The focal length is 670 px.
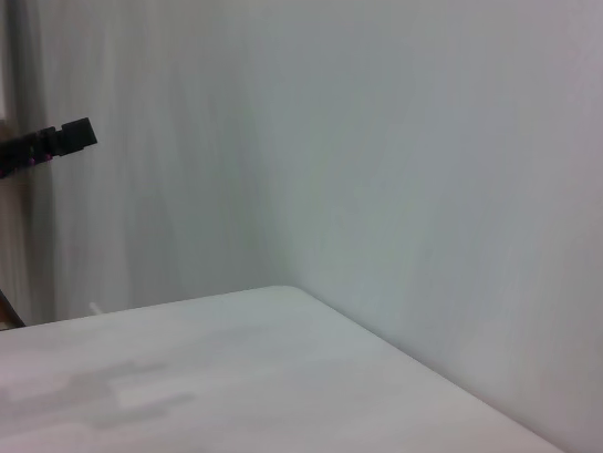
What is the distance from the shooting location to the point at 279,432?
53.7cm

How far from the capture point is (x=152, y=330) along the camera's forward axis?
69.1 cm

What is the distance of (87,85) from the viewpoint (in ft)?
4.391

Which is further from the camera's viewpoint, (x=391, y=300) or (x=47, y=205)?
(x=47, y=205)

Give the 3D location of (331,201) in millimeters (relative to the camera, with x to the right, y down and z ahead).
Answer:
(33, -29, 749)

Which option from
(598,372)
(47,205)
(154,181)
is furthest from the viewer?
(47,205)

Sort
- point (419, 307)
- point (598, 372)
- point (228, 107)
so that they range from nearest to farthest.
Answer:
point (598, 372), point (419, 307), point (228, 107)

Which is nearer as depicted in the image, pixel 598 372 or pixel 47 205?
pixel 598 372

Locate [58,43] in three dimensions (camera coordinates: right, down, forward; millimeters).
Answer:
(-523, -393, 1449)

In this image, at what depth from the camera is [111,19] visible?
1.199m

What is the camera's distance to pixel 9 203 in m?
2.003

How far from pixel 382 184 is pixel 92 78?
843 mm

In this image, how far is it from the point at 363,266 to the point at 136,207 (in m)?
0.627

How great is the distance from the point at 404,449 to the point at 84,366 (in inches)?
11.64

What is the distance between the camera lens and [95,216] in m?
1.409

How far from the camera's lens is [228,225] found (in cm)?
94.8

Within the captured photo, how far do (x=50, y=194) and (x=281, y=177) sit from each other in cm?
102.1

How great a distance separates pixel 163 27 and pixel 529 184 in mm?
694

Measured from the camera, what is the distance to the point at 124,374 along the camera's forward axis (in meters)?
0.603

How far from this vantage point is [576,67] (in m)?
0.491

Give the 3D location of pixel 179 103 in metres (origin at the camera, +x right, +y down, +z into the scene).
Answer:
(-0.186, -0.188, 1.025)

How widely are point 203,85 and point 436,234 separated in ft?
1.558

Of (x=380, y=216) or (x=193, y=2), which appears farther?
(x=193, y=2)
